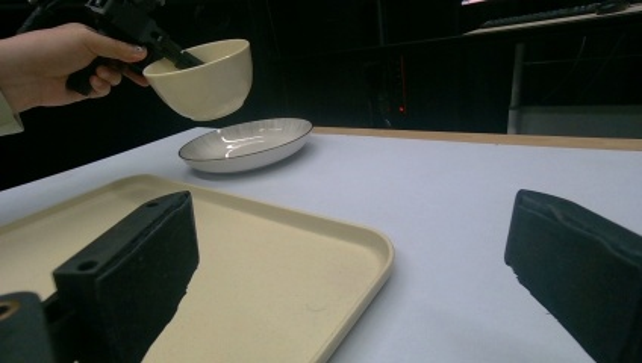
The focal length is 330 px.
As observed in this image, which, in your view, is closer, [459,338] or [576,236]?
[576,236]

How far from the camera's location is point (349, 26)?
156.5cm

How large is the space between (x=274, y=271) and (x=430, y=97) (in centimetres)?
169.8

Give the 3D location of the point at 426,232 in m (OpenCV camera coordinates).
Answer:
(0.076, 0.037, 0.236)

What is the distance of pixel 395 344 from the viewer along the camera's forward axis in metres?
0.16

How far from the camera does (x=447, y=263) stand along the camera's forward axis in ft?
0.66

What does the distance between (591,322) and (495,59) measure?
1.78 meters

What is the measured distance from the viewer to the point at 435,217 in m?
0.25

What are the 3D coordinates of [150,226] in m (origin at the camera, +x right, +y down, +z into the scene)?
(-0.036, 0.010, 0.070)

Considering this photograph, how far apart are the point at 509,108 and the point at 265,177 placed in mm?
1529

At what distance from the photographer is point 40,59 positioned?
1.062ft

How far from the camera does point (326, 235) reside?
0.24 meters

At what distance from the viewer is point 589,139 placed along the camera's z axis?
38.6 centimetres

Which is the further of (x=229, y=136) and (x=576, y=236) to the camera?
(x=229, y=136)

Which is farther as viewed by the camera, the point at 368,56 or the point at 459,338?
the point at 368,56

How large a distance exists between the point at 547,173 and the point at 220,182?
0.33 m

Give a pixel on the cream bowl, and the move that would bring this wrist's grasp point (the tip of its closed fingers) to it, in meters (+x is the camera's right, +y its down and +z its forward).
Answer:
[203,77], offset (-0.133, -0.117, 0.237)

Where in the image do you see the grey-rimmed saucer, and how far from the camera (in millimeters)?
[247,142], 511 millimeters

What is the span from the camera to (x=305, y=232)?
254 mm
